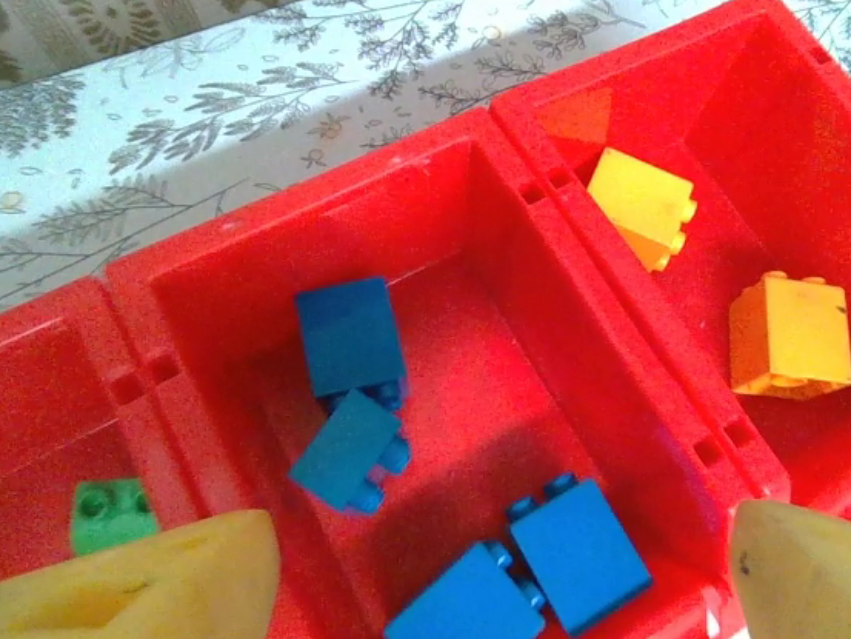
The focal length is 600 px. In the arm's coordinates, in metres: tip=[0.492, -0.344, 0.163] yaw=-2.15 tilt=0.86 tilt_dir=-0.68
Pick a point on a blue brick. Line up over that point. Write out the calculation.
Blue brick: at (588, 568)
Spot straight below the gripper: (467, 552)
Gap right in the image ≈ 0.037 m
Gap up in the image ≈ -0.006 m
Image right, in the arm's axes = (cos(yaw), sin(yaw)) = (cos(-2.15), sin(-2.15)) = (-0.547, -0.837)
Image up, in the arm's axes = (-sin(yaw), cos(yaw)) = (0.837, -0.547)
Move = gap right × image right + gap up × image up = 0.037 × (-0.547, -0.837) + (-0.006) × (0.837, -0.547) = (-0.025, -0.028) m
New position = tip + move = (0.492, -0.344) + (-0.025, -0.028) = (0.467, -0.372) m
Length of the move = √((-0.025)² + (-0.028)²) = 0.038 m
Lined up before moving (within 0.02 m)? 0.038 ≥ 0.02, so no
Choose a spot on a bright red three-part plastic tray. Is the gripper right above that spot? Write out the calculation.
Bright red three-part plastic tray: at (557, 357)
Spot straight below the gripper: (467, 552)
Gap right in the image ≈ 0.031 m
Gap up in the image ≈ 0.064 m
Image right, in the arm's axes = (cos(yaw), sin(yaw)) = (cos(-2.15), sin(-2.15)) = (-0.547, -0.837)
Image up, in the arm's axes = (-sin(yaw), cos(yaw)) = (0.837, -0.547)
Move = gap right × image right + gap up × image up = 0.031 × (-0.547, -0.837) + 0.064 × (0.837, -0.547) = (0.037, -0.061) m
New position = tip + move = (0.492, -0.344) + (0.037, -0.061) = (0.529, -0.405) m
Length of the move = √(0.037² + (-0.061)²) = 0.071 m
Lined up (within 0.02 m)? 0.071 ≥ 0.02, so no
